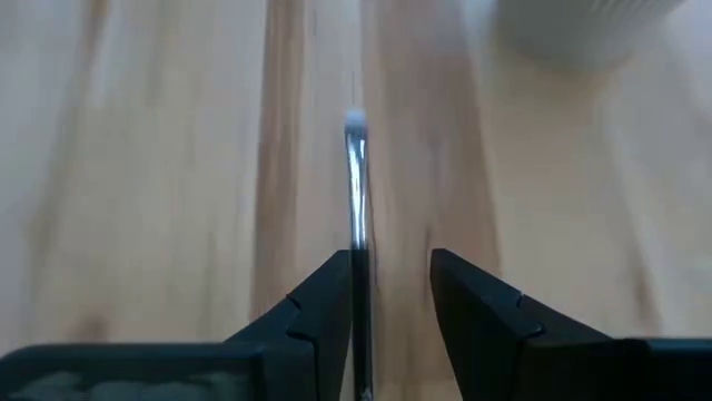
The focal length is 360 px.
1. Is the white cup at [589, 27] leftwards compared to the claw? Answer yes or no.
No.
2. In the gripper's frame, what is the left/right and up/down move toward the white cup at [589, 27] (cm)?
Move 6.8 cm to the right and 6.8 cm up.
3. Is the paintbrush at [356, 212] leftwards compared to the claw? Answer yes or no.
Yes.
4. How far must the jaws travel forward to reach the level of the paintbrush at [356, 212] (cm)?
2.7 cm ahead.
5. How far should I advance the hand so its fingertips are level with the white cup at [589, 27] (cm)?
About 4.1 cm, forward only.
